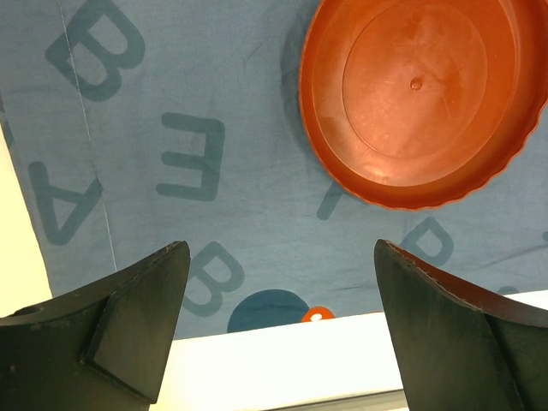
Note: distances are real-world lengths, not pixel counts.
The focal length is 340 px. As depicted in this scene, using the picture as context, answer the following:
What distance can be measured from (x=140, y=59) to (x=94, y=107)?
44mm

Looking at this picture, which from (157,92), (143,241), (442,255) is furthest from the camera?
(442,255)

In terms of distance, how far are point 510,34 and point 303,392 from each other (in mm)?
329

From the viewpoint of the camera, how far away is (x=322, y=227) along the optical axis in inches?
10.14

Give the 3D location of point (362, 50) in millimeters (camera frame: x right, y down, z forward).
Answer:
(56, -104, 222)

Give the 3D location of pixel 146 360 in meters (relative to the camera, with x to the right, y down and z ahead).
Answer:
(-0.041, 0.048, 0.103)

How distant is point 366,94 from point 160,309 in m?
0.19

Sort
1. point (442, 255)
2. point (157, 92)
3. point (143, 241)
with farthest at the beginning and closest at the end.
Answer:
1. point (442, 255)
2. point (143, 241)
3. point (157, 92)

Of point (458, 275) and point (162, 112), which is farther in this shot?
point (458, 275)

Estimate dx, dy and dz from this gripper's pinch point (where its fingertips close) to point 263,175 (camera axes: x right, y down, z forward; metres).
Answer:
(-0.012, -0.041, 0.092)

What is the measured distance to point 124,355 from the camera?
0.294 feet

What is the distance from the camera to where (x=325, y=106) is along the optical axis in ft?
0.75

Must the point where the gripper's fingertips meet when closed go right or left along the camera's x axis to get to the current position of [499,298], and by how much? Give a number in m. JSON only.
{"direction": "right", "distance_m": 0.055}

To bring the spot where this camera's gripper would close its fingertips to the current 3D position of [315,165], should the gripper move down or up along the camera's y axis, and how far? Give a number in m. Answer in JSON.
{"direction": "up", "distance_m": 0.048}

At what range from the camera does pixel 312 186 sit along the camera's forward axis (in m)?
0.25

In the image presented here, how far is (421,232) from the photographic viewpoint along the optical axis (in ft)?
0.88

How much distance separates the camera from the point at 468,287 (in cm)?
9.1

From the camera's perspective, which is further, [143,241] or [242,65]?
[143,241]

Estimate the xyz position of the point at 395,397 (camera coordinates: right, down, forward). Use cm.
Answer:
(11.3, 18.6, 32.1)

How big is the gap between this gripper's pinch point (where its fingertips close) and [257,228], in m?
0.10

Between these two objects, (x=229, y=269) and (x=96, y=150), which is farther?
(x=229, y=269)

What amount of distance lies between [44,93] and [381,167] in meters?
0.23

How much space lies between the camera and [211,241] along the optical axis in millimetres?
251

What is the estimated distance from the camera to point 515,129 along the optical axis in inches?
9.45

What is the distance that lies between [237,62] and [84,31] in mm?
95

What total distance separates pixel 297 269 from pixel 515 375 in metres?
0.21

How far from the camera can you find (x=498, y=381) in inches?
2.52
